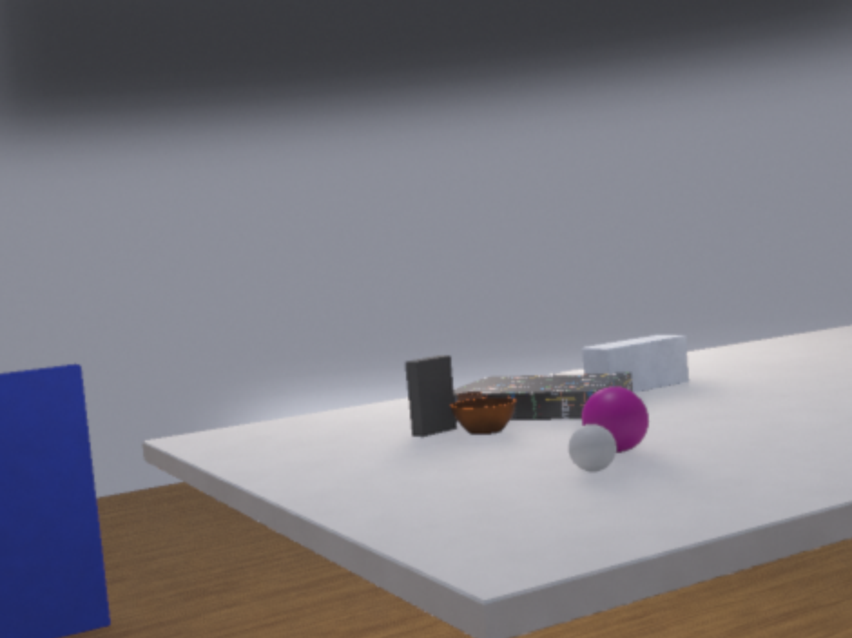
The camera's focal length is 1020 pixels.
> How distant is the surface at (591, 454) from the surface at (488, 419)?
27.0 centimetres
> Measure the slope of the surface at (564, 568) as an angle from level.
1 degree
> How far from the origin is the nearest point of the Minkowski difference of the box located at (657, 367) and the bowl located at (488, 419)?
23.0 centimetres
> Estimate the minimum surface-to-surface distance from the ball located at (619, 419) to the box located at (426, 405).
24.3 centimetres
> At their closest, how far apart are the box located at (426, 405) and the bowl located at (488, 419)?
1.1 centimetres
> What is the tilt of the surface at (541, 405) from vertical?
0 degrees
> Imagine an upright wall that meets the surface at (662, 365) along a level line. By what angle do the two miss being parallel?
0 degrees
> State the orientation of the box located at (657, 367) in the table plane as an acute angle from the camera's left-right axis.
35 degrees
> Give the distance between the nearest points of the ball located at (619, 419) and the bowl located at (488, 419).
15.3 centimetres
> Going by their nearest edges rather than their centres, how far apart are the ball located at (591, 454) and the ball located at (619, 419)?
3.3 centimetres
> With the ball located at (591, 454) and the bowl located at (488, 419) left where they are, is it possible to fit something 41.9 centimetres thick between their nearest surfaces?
nope
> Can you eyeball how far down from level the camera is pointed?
3 degrees
